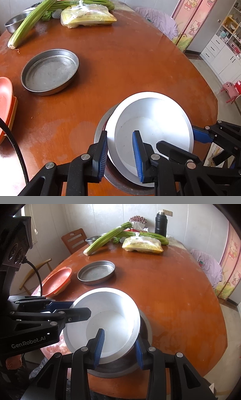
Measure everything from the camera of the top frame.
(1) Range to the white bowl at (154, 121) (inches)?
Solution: ~6.6 inches
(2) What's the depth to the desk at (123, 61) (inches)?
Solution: ~12.2 inches
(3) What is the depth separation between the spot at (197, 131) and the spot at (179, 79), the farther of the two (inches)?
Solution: ~8.0 inches
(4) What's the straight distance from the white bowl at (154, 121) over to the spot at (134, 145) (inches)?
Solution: ~3.0 inches
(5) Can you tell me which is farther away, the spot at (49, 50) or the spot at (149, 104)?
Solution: the spot at (49, 50)
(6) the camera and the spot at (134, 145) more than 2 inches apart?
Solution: yes
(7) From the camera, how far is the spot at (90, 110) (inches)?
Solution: ~8.3 inches
